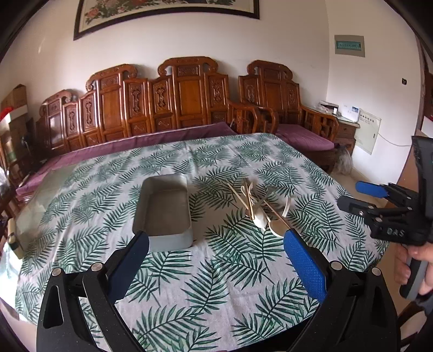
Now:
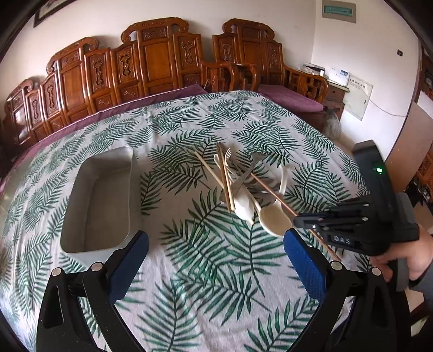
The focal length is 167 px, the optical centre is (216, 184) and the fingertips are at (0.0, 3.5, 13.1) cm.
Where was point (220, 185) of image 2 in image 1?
[245, 206]
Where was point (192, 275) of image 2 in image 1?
[225, 257]
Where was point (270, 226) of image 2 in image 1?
[275, 230]
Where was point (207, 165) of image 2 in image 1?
[236, 193]
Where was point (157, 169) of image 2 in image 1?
[200, 192]
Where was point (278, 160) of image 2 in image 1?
[286, 192]
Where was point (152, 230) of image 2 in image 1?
[199, 230]
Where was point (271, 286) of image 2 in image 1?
[275, 268]
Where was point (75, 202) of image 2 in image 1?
[140, 208]
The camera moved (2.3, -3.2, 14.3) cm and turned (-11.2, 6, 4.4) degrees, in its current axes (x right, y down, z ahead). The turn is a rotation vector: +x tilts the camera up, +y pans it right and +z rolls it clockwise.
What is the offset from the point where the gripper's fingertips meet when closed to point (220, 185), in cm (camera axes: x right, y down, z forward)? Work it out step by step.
In image 1: (245, 206)
Lens distortion: small
Corrected for the turn = (245, 206) rotated by (11.2, -6, -4.4) degrees = (227, 172)
Parallax in y = 172 − 185 = -13 px
Pixels from centre = 172 − 184 = -12 px
Depth = (focal length × move down − pixels from centre × move ahead) ÷ parallax = (167 × (-3.2) − (-12) × 14.3) ÷ (-13) = (-534.4 − (-171.6)) ÷ (-13) = -362.8 ÷ (-13) = 27.9 cm
Right of the camera = (x − centre x) × depth ÷ focal length = (220 − 216) × 27.9 ÷ 167 = 0.7 cm
Down from the camera = (y − centre y) × depth ÷ focal length = (185 − 184) × 27.9 ÷ 167 = 0.2 cm
Offset = (right, down, depth) − fingertips = (0.7, 0.2, 27.9) − (0.0, 3.5, 13.1) = (0.7, -3.3, 14.8) cm
Is that point where the fingertips would close? no
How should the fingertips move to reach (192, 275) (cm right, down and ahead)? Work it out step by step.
In image 1: (225, 257)
Lens distortion: large, but it has little effect on this depth
Corrected for the turn = (225, 257) rotated by (11.2, -6, -4.4) degrees = (211, 220)
Parallax in y = 220 − 275 = -55 px
Pixels from centre = 220 − 184 = 36 px
Depth = (focal length × move down − pixels from centre × move ahead) ÷ parallax = (167 × (-3.2) − 36 × 14.3) ÷ (-55) = (-534.4 − 514.8) ÷ (-55) = -1049.2 ÷ (-55) = 19.1 cm
Right of the camera ≈ -3.0 cm
Down from the camera ≈ 11.7 cm
Offset = (right, down, depth) − fingertips = (-3.0, 11.7, 19.1) − (0.0, 3.5, 13.1) = (-3.0, 8.2, 6.0) cm
Is that point where the fingertips would close? no
